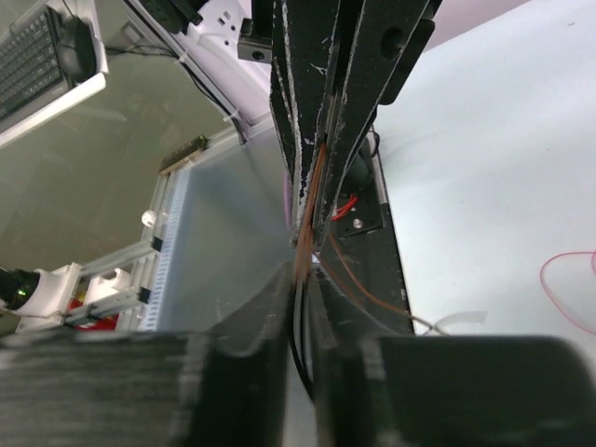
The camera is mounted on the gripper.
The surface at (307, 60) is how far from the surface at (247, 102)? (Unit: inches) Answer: around 29.5 inches
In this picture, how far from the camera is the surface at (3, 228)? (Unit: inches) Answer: around 46.0 inches
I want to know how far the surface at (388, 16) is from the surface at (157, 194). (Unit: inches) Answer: around 37.0 inches
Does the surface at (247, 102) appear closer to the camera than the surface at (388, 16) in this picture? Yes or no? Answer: no
